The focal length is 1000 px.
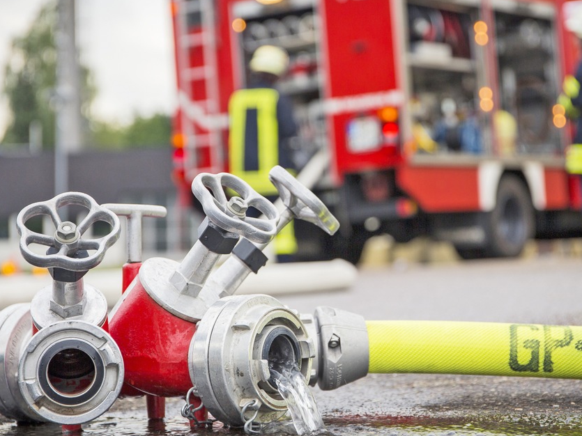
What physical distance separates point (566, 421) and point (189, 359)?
35.0 inches

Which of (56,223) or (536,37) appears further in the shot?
(536,37)

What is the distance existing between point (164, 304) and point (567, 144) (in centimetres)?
856

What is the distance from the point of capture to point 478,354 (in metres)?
2.59

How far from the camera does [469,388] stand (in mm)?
2967

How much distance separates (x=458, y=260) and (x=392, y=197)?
136 inches

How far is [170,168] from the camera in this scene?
28.7 metres

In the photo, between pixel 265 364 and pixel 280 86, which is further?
pixel 280 86

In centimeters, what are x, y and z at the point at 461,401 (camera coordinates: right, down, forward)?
(47, 50, 273)

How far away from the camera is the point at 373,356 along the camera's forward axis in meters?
2.60

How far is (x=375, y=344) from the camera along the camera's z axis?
261 centimetres

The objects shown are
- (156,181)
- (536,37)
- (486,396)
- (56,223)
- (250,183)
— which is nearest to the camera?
(56,223)

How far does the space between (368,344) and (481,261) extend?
24.7 ft

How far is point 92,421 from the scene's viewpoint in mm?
2391

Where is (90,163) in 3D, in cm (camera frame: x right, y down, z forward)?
(-558, -153, 2787)

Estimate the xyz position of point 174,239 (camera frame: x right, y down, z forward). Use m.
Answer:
(-3.27, 0.59, 28.19)

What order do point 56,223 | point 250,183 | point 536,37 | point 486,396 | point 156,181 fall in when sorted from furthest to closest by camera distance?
point 156,181 → point 536,37 → point 250,183 → point 486,396 → point 56,223

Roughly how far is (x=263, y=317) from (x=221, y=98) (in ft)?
23.8

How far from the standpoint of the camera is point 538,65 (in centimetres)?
1038

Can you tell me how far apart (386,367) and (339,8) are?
6.47m

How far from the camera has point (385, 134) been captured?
8.54 meters

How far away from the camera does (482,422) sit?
2370 millimetres
